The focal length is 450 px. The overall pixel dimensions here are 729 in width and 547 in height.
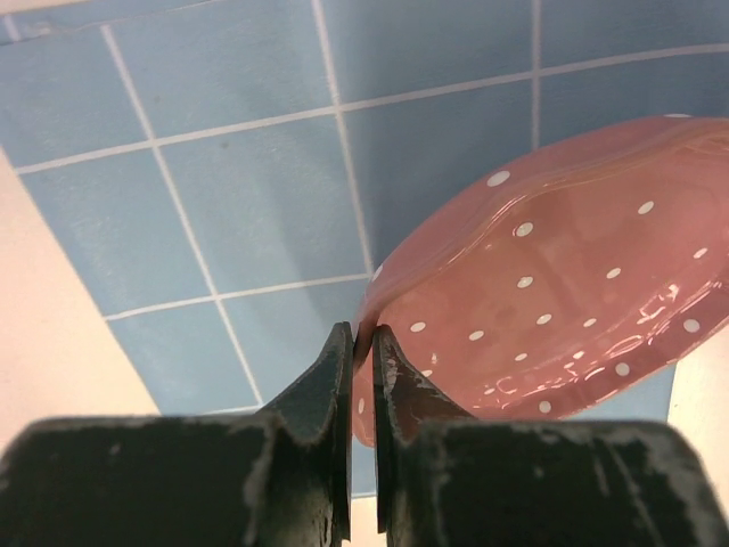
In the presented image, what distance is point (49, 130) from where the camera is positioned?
7.46 inches

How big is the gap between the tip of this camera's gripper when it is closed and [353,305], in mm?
88

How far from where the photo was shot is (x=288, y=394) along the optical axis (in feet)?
0.29

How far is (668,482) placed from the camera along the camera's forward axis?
3.1cm

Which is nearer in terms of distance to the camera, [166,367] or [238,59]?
[238,59]

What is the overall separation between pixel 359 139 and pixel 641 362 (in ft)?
0.51

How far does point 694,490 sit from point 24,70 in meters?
0.24

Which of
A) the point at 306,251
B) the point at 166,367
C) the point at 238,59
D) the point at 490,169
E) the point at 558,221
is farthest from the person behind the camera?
the point at 166,367

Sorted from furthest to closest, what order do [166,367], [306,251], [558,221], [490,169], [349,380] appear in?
[166,367] > [306,251] > [490,169] > [558,221] > [349,380]

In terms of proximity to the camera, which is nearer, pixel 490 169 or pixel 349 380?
pixel 349 380

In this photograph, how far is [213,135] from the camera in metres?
0.19

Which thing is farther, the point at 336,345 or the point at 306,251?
the point at 306,251

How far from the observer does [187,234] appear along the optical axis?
215 mm

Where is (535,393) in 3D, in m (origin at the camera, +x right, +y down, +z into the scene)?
(0.072, 0.053, 0.193)

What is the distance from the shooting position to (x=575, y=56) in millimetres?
176

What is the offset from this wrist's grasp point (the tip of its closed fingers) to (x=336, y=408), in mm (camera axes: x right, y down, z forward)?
(-4, 6, -67)

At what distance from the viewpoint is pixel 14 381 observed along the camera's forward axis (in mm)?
265

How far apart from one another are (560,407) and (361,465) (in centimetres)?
15.7

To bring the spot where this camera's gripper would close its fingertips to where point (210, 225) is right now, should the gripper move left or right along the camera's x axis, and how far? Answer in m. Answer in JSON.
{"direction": "left", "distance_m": 0.075}

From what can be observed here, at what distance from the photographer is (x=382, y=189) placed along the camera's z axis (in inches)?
8.04

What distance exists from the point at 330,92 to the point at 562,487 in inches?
7.03

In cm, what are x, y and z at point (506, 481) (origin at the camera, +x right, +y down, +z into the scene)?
(1.0, 1.5, 3.1)

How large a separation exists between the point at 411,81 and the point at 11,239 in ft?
0.68

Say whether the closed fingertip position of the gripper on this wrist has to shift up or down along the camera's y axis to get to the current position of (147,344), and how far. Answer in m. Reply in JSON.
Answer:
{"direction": "down", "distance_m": 0.022}

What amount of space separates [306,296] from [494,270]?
0.11 m

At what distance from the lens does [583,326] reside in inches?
7.09

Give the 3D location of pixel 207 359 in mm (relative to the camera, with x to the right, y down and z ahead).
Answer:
(-95, 50, 257)
